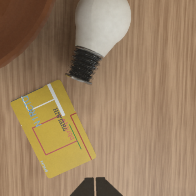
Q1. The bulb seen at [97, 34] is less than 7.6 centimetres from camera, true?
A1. no

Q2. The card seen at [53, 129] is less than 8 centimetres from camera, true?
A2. no

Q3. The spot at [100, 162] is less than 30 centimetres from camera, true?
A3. yes

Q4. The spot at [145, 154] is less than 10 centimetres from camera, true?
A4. no

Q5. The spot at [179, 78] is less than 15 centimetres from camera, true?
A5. no

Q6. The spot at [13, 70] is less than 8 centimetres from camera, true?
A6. no

